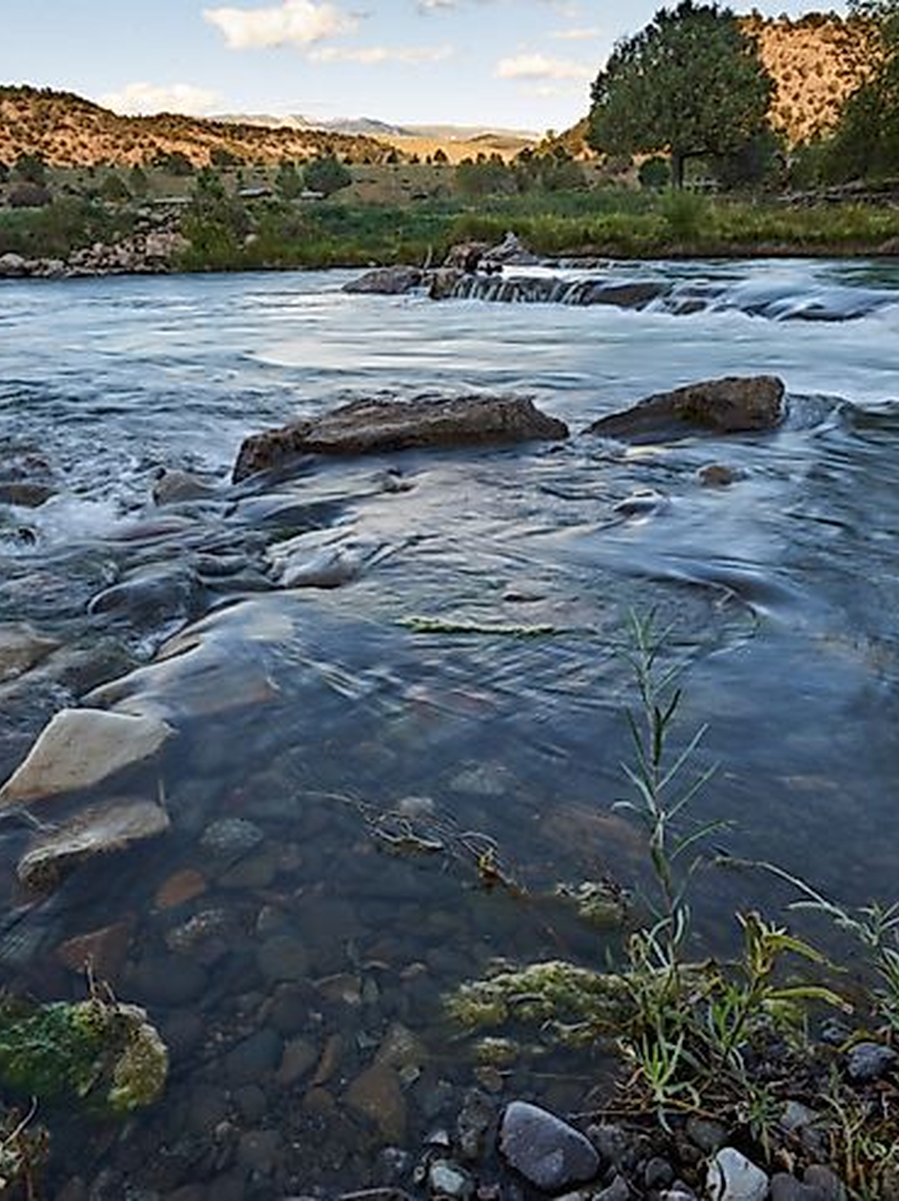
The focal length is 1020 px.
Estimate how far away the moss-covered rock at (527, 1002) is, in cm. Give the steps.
Edges: (447, 996), (630, 1005)
Real span ≈ 33.6 cm
Apparent span = √((630 − 447)² + (1005 − 996)²) = 183 px
Depth = focal length × real span ÷ apparent span = 1020 × 33.6 ÷ 183 = 187.3 cm
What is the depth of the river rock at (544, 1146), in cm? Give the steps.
Edges: (501, 1114), (596, 1177)
Real span ≈ 17.1 cm
Apparent span = √((596 − 501)² + (1177 − 1114)²) = 114 px
Depth = focal length × real span ÷ apparent span = 1020 × 17.1 ÷ 114 = 153.0 cm
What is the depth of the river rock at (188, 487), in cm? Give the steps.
Edges: (152, 497), (215, 489)
Real span ≈ 38.1 cm
Apparent span = √((215 − 152)² + (497 − 489)²) = 64 px
Depth = focal length × real span ÷ apparent span = 1020 × 38.1 ÷ 64 = 607.2 cm
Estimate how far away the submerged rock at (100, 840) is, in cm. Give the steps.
Edges: (16, 876), (165, 808)
Real span ≈ 38.8 cm
Apparent span = √((165 − 16)² + (876 − 808)²) = 164 px
Depth = focal length × real span ÷ apparent span = 1020 × 38.8 ÷ 164 = 241.3 cm
